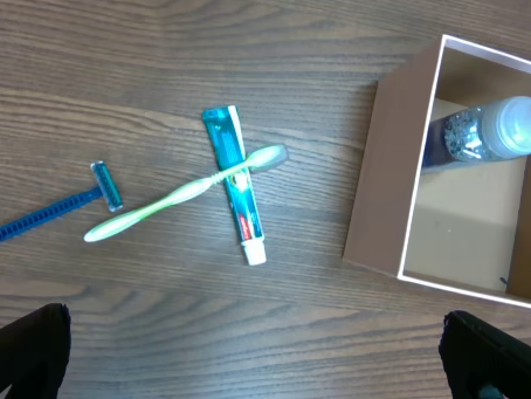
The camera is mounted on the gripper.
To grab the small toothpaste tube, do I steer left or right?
Left.

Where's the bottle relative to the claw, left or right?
Right.

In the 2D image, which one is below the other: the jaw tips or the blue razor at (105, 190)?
The jaw tips.

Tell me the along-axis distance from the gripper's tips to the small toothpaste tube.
271 mm.

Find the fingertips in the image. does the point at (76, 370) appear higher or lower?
Lower.

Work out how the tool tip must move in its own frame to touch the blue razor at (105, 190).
Left 129 mm / down 69 mm / forward 216 mm.

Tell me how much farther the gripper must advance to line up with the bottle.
175 mm.

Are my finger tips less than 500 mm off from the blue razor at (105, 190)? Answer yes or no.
Yes.

